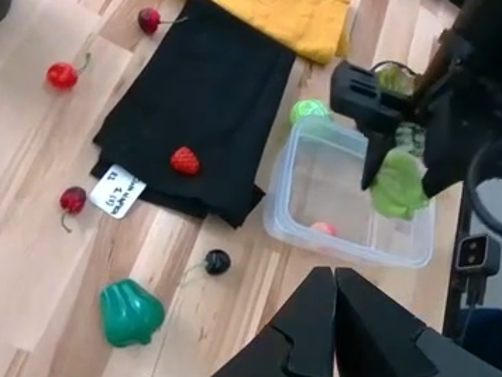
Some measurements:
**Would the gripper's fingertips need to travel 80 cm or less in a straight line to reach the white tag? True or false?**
true

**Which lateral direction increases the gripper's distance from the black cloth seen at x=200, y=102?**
right

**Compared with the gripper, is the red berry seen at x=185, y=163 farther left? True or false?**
true

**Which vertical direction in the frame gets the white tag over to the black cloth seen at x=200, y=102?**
up

